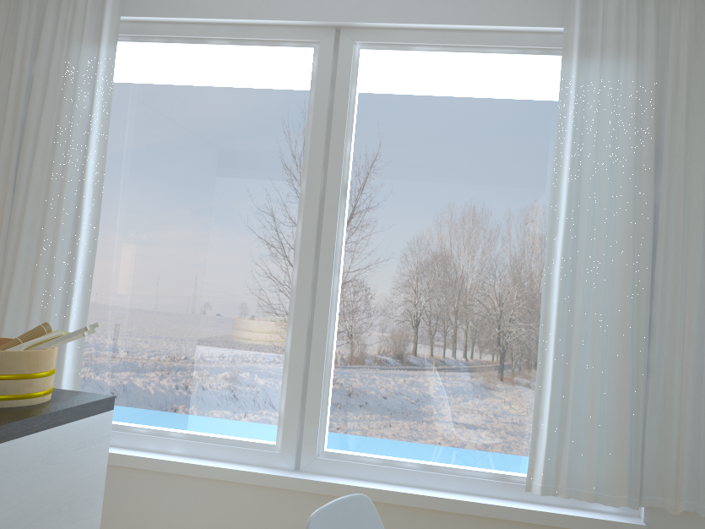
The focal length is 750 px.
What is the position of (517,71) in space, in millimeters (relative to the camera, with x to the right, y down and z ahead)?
(705, -822, 3149)

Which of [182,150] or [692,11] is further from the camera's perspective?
[182,150]

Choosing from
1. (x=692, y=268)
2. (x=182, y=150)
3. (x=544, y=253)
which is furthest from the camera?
(x=182, y=150)

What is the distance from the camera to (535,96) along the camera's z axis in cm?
313

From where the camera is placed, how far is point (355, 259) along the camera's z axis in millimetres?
3217

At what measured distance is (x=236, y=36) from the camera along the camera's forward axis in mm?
3319

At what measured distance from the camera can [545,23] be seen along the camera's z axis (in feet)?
10.0

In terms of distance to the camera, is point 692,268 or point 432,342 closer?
point 692,268

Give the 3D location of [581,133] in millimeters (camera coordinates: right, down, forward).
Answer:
(919, -524, 2986)

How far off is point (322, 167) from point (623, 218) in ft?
4.09

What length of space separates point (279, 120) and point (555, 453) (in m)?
1.79

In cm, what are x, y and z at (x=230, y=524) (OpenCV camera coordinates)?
(-50, 107, 315)

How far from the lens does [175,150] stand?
11.1 feet

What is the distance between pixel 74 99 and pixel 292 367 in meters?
1.53

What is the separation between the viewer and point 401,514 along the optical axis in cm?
304

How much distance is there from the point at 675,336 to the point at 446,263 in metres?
0.92

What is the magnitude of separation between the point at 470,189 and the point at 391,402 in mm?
953

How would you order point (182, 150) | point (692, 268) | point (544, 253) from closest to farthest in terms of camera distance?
1. point (692, 268)
2. point (544, 253)
3. point (182, 150)

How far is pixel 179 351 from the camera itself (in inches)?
131

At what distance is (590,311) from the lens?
288 centimetres

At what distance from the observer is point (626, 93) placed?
9.57 ft

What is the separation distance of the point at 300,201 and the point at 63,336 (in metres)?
1.45
